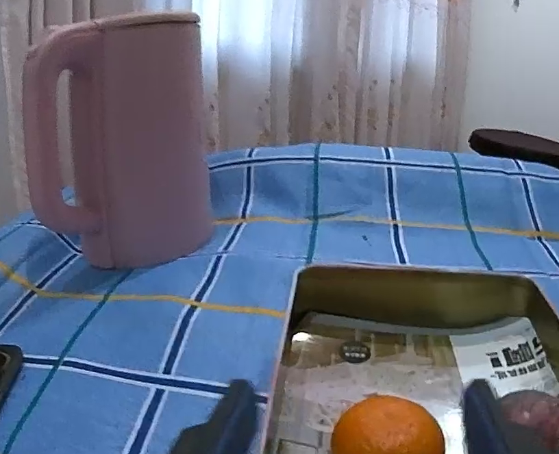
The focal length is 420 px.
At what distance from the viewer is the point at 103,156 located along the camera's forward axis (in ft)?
1.06

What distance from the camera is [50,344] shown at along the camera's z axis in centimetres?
25.1

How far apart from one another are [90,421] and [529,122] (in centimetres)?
268.5

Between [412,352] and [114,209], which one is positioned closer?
[412,352]

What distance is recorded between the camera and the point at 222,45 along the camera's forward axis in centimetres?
116.8

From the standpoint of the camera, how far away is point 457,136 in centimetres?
238.5

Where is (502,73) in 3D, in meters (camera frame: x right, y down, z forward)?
(1.316, -0.999, 2.204)

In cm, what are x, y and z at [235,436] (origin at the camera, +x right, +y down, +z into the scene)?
(-1.2, 5.0, 9.3)

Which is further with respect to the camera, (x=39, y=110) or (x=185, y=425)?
(x=39, y=110)

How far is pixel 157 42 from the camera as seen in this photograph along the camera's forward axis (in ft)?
1.01

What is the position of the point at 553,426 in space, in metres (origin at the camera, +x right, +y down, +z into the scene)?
(0.102, 0.074, 0.120)

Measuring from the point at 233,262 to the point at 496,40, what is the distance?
254.8 centimetres

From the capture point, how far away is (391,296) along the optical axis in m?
0.25

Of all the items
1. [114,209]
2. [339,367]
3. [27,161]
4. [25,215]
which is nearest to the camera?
[339,367]

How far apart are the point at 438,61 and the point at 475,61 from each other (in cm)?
48.2

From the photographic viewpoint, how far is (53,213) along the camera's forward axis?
0.29 meters

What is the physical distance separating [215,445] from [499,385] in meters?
0.18

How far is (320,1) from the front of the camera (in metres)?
1.31

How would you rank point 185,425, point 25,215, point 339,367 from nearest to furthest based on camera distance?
point 185,425 < point 339,367 < point 25,215

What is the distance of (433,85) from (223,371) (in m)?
2.16

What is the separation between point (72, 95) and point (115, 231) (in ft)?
0.40

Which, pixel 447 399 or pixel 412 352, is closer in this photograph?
pixel 447 399

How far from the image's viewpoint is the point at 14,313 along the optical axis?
0.928 feet
